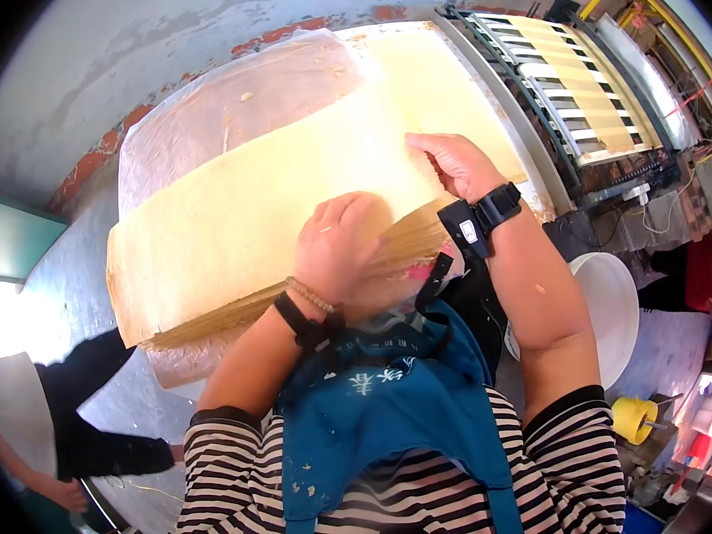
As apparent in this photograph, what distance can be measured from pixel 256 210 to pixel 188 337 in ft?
1.005

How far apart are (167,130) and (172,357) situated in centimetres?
59.3

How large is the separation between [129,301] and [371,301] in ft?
1.642

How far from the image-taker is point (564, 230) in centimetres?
98.8

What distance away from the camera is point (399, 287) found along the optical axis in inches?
19.45

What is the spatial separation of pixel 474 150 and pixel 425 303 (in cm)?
31.4

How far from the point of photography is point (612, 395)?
855 mm

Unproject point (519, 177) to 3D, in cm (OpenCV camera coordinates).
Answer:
(46.7, -26.0, 65.4)

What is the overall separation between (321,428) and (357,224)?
0.778ft

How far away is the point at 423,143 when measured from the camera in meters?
0.327

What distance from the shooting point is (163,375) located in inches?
19.58

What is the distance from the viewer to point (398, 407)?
0.226 metres

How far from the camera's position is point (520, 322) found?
0.273 m

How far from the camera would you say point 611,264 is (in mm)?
584

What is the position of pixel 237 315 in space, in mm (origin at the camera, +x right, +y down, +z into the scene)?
(-220, 89, 469)

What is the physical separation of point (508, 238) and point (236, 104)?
2.174ft

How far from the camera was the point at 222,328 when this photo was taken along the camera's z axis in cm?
49.1

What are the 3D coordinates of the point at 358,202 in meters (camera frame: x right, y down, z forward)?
(0.003, -0.084, 0.352)
